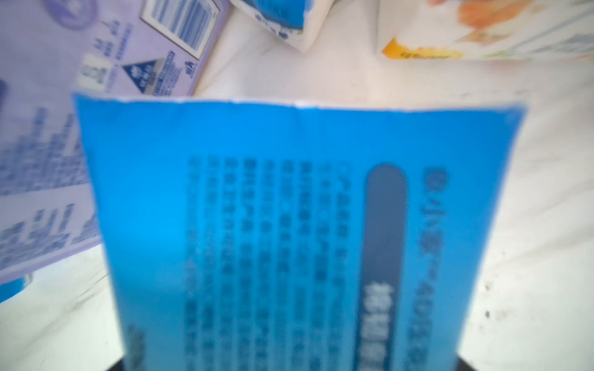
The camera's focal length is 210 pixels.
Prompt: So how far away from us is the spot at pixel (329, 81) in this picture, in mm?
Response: roughly 115 mm

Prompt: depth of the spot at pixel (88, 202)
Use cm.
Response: roughly 8.8 cm

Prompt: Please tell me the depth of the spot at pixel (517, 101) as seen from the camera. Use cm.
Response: roughly 11.1 cm

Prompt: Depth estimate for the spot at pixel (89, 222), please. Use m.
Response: roughly 0.094 m

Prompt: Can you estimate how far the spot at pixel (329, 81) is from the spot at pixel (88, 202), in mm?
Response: roughly 126 mm

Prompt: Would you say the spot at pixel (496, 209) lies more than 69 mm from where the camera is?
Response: yes

